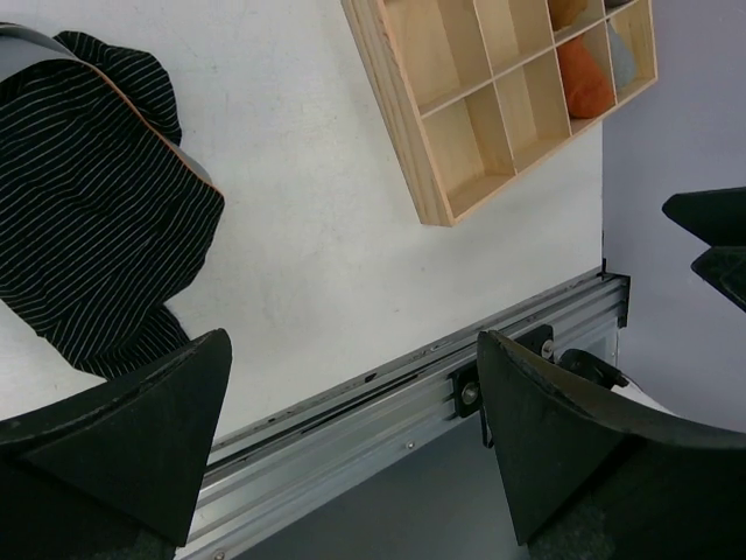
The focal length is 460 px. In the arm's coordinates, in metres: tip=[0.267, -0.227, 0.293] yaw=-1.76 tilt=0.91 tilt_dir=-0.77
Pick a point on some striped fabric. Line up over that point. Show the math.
Striped fabric: at (110, 221)
Going straight down, the gripper lands at: (183, 263)
Gap right in the picture ≈ -0.047 m
Gap up in the picture ≈ 0.032 m
Picture right, in the arm's axes = (cos(yaw), sin(yaw)) = (cos(-1.76), sin(-1.76)) = (-0.188, -0.982)
Picture up, in the arm's axes = (-sin(yaw), cos(yaw)) = (0.982, -0.188)
Move = gap right × picture right + gap up × picture up = -0.047 × (-0.188, -0.982) + 0.032 × (0.982, -0.188) = (0.040, 0.040) m
New position = tip + move = (0.267, -0.227) + (0.040, 0.040) = (0.307, -0.187) m
Length of the move = √(0.040² + 0.040²) = 0.057 m
Already lined up (within 0.02 m)? 0.057 ≥ 0.02, so no
